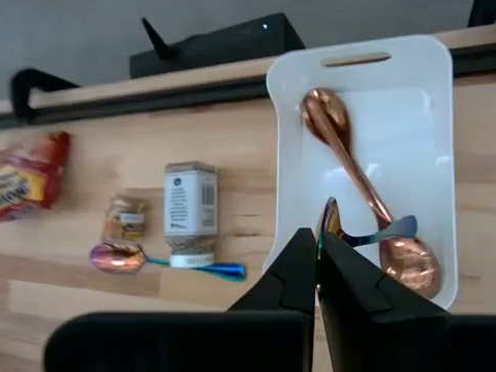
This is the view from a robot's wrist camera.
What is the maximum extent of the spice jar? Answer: about 106 mm
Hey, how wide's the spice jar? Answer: about 56 mm
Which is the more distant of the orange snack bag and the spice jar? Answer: the orange snack bag
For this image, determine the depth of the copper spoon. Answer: about 304 mm
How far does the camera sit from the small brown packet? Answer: about 378 mm
